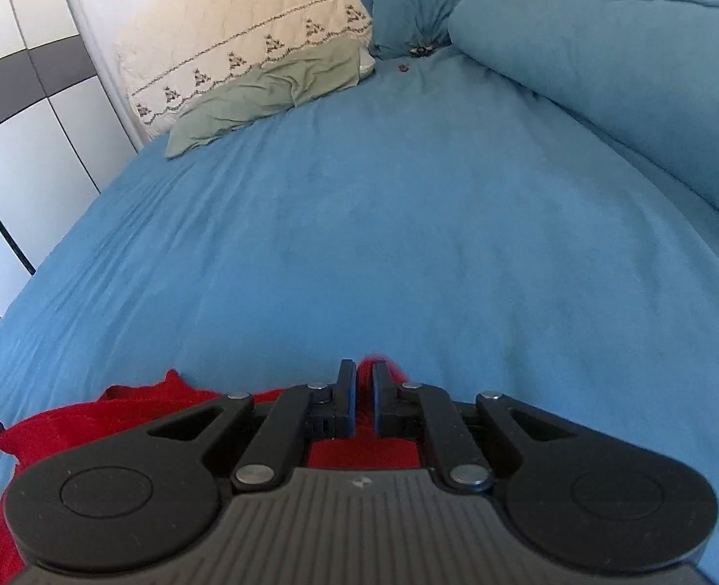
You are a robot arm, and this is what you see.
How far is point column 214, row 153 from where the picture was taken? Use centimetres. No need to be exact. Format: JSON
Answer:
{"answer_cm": 75}
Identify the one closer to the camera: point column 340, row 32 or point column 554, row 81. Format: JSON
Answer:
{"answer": "point column 554, row 81"}
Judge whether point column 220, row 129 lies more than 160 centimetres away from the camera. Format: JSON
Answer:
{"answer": false}
